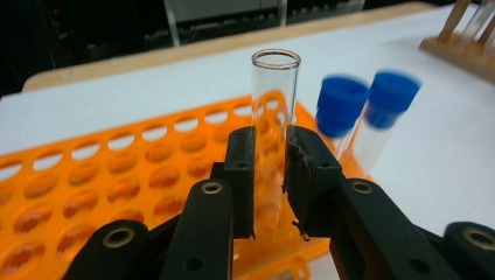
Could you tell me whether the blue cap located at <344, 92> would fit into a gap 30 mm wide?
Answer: yes
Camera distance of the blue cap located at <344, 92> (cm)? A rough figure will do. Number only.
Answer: 9
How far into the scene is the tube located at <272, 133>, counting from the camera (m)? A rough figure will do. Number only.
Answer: 0.08
